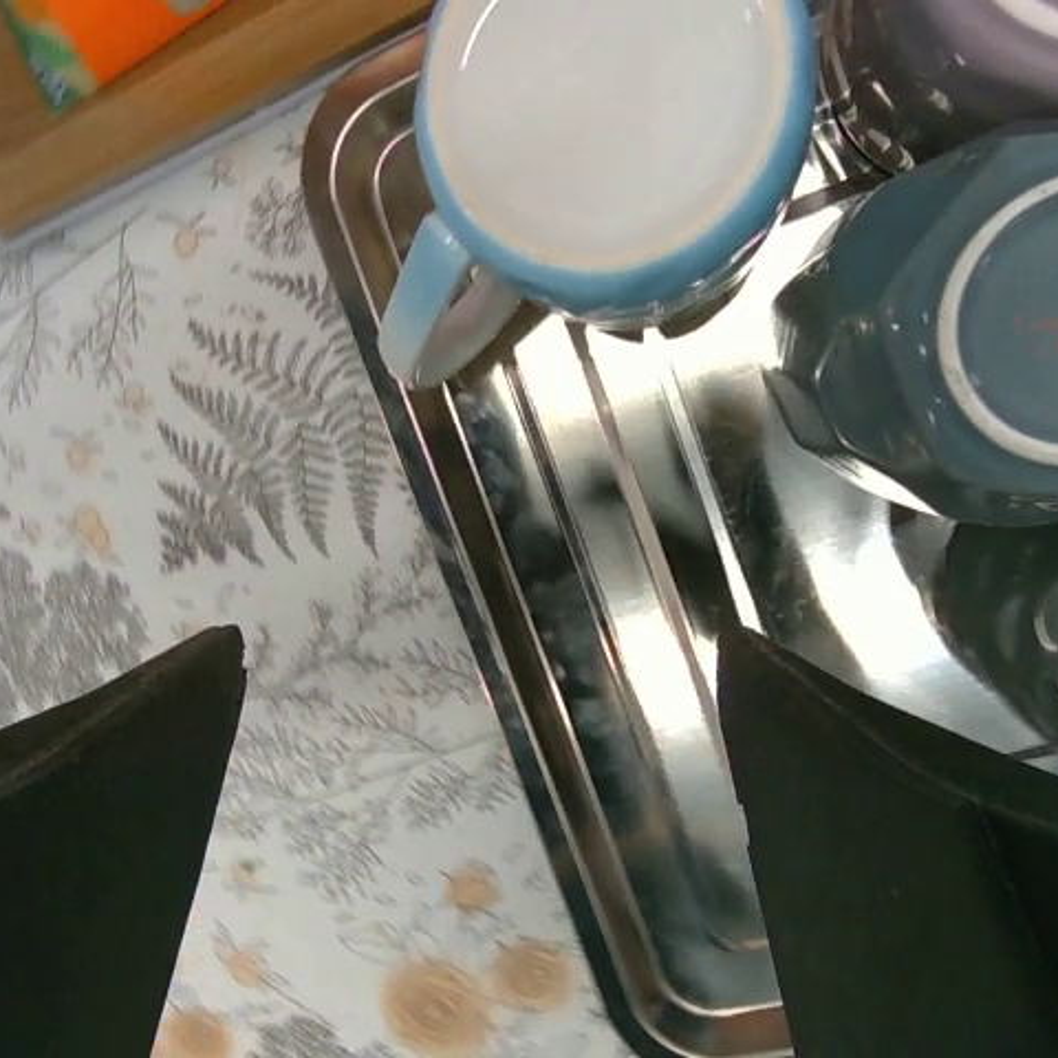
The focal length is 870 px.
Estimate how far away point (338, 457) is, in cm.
29.1
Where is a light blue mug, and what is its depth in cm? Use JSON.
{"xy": [613, 148], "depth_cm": 16.9}
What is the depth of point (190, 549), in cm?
31.0
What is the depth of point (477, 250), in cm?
18.2
